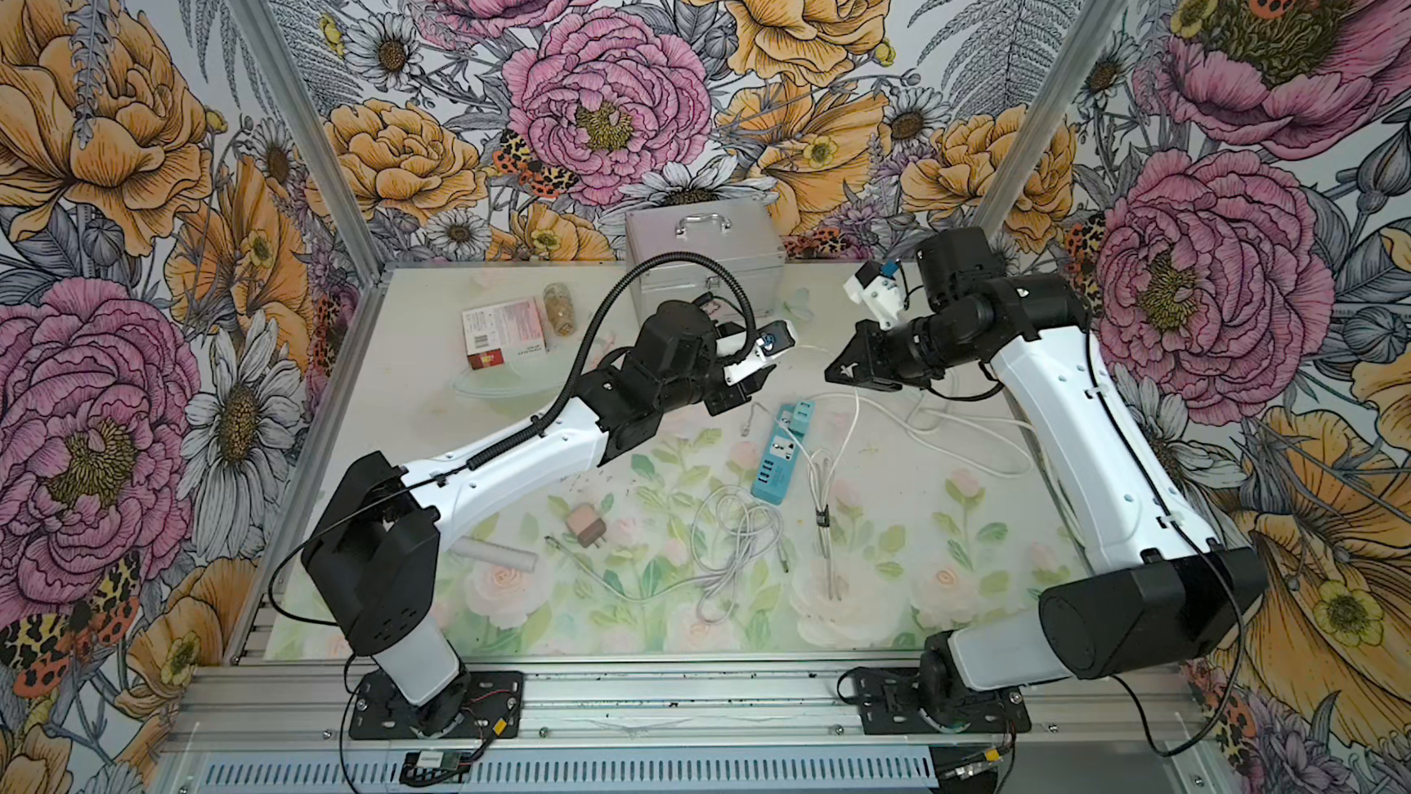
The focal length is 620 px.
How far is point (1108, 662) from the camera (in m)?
0.43
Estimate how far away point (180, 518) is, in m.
0.76
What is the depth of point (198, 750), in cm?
72.8
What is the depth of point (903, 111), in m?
1.02
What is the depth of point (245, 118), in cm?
88.0
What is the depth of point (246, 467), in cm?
88.2
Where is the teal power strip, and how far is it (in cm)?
(772, 483), 91.8 cm
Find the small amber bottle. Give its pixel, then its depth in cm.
(562, 310), 113.4 cm
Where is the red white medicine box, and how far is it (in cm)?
(490, 331), 108.1 cm
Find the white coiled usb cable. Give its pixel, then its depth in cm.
(728, 531), 89.4 cm
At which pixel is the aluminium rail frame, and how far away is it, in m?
(199, 713), 0.797 m
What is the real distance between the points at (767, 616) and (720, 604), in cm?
6.4
